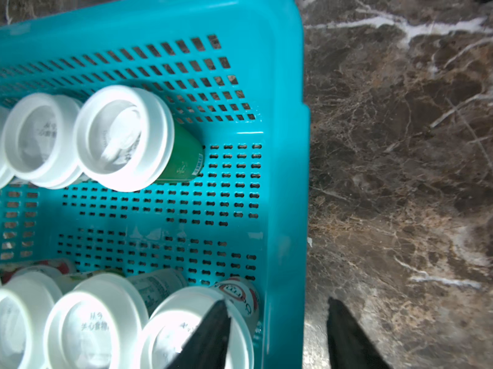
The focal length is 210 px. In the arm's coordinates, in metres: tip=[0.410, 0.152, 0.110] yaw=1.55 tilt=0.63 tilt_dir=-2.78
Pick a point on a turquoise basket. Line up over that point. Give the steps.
Turquoise basket: at (215, 54)
Where the gripper would land: (276, 307)
Offset right in the picture ≈ -0.042 m
Offset up in the picture ≈ 0.133 m
Picture right, in the arm's axes = (cos(yaw), sin(yaw)) = (cos(1.55), sin(1.55)) = (0.021, 1.000)
Picture up, in the arm's axes = (-sin(yaw), cos(yaw)) = (-1.000, 0.021)
Move = offset right × picture right + offset up × picture up = -0.042 × (0.021, 1.000) + 0.133 × (-1.000, 0.021) = (-0.134, -0.039) m
Target = tip + move = (0.410, 0.152) + (-0.134, -0.039) = (0.276, 0.113) m
Length of the move = √((-0.134)² + (-0.039)²) = 0.140 m
Lined up before the move (within 0.02 m)? 0.140 ≥ 0.02, so no
